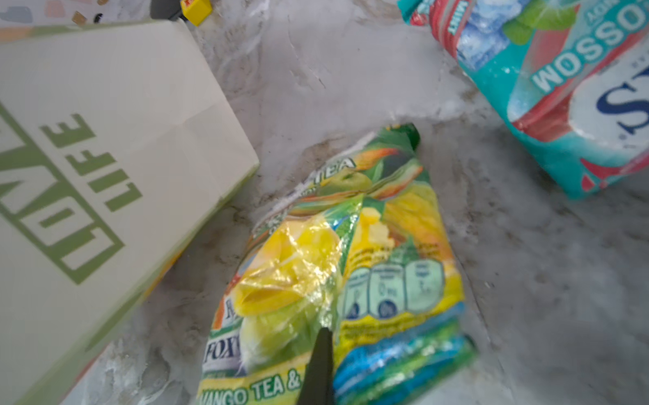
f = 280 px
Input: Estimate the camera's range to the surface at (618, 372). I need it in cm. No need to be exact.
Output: Around 11 centimetres.
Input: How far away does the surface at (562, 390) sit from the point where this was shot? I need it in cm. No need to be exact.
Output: Around 12 centimetres.
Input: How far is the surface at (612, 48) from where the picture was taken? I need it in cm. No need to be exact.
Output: Around 11 centimetres.
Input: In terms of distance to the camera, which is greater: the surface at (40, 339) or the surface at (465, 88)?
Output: The surface at (465, 88).
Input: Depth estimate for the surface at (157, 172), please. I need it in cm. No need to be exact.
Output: Around 16 centimetres.
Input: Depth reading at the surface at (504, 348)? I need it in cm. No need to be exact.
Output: Around 13 centimetres.
